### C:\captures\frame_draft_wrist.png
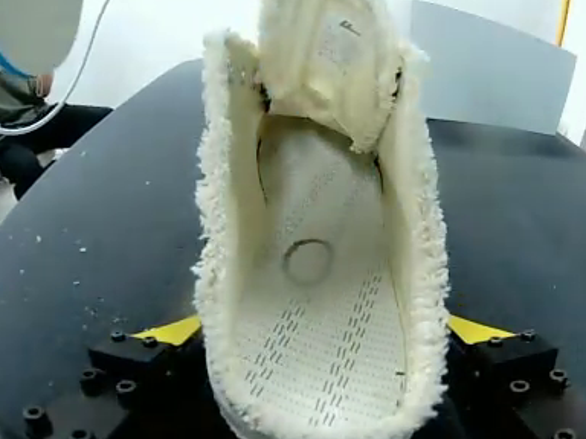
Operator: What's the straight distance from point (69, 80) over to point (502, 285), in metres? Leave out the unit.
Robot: 2.070
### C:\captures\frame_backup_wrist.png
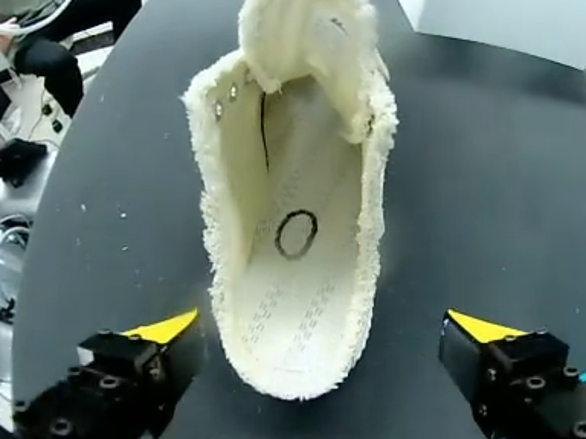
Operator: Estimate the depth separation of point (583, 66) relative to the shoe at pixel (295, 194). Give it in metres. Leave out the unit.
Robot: 0.072
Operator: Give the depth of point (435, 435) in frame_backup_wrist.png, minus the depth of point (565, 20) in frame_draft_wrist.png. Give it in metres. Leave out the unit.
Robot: -0.621
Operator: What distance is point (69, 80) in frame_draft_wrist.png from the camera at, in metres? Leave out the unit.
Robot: 1.395
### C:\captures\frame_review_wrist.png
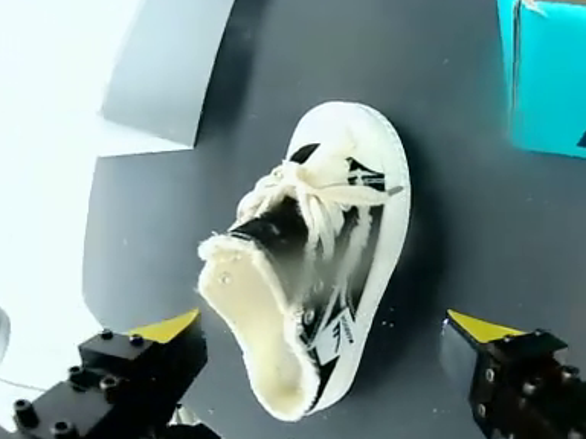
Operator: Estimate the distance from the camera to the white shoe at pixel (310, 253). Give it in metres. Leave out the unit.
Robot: 0.181
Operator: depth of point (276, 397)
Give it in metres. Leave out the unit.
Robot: 0.241
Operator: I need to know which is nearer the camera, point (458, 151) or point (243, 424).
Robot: point (458, 151)
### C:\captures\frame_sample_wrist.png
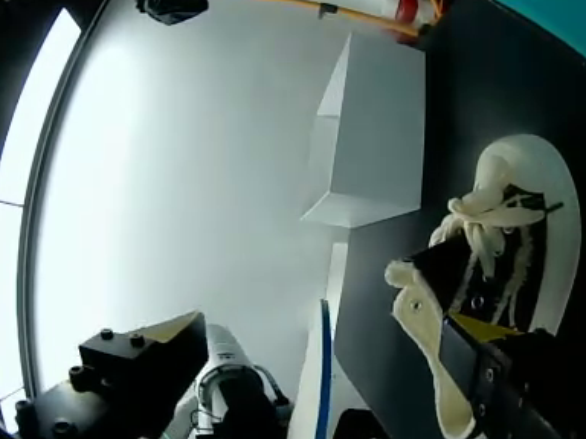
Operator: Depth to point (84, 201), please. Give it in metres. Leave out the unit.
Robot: 1.648
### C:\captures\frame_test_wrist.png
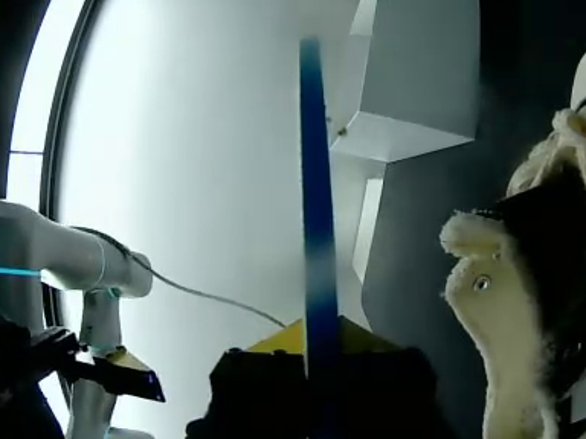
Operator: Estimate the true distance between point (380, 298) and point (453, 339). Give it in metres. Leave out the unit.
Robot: 0.311
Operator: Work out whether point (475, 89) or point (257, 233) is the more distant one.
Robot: point (257, 233)
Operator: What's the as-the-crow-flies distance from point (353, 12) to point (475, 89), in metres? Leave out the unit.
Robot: 1.465
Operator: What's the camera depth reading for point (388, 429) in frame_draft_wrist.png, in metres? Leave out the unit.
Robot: 0.055
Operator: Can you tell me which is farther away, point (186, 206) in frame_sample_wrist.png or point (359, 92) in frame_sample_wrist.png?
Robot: point (186, 206) in frame_sample_wrist.png
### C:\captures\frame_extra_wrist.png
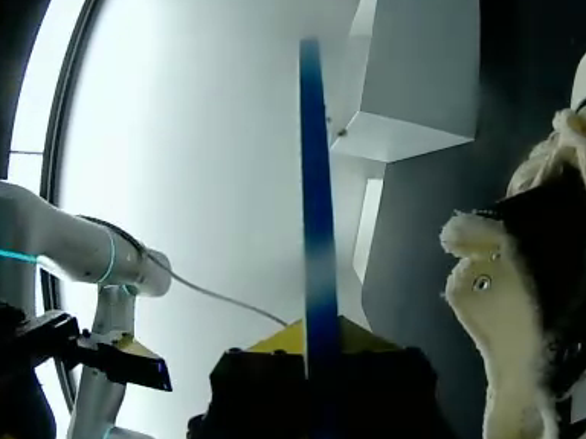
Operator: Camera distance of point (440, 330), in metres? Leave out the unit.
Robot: 0.335
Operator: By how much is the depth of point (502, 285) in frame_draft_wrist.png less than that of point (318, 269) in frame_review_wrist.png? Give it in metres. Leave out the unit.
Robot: 0.042
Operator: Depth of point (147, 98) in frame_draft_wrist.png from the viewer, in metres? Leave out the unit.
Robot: 0.392
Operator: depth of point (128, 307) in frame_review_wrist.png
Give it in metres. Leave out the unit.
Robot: 0.482
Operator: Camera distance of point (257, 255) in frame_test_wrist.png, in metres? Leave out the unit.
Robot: 1.667
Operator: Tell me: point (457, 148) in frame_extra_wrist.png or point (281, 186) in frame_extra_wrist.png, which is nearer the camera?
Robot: point (457, 148) in frame_extra_wrist.png
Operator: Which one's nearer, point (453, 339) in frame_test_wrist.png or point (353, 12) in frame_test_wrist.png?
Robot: point (453, 339) in frame_test_wrist.png
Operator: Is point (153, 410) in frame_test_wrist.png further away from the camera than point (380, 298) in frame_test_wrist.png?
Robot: Yes
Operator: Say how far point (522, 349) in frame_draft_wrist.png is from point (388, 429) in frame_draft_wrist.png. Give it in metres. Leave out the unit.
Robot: 0.044
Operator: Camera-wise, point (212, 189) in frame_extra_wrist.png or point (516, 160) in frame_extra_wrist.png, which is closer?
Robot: point (516, 160) in frame_extra_wrist.png
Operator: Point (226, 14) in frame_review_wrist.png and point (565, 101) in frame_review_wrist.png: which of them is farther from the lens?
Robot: point (226, 14) in frame_review_wrist.png
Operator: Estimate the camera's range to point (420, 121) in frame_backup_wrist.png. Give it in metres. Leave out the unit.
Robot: 0.237
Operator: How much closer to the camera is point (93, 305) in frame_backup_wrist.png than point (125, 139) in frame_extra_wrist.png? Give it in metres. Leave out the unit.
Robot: 1.432
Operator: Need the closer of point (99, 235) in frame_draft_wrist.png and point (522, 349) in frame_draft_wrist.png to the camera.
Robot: point (522, 349) in frame_draft_wrist.png
